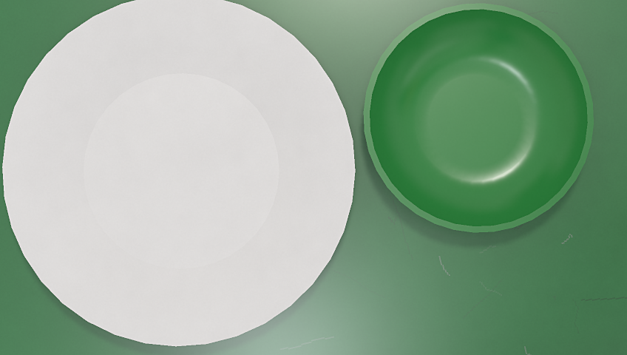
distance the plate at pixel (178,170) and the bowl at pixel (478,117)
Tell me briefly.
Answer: Straight line: 15.2 centimetres.
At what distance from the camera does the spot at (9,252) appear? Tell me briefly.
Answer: 73.0 centimetres or so.
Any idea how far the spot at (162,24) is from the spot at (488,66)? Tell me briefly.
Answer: roughly 16.4 centimetres
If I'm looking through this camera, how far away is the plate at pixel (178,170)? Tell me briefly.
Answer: I'd estimate 72.8 centimetres.
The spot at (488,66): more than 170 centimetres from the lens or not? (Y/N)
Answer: N
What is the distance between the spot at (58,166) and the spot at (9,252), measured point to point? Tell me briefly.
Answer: It's about 5.0 centimetres.
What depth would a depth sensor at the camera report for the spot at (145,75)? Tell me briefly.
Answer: Looks like 72.9 centimetres.
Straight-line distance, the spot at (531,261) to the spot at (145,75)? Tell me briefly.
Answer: Estimated: 21.4 centimetres.
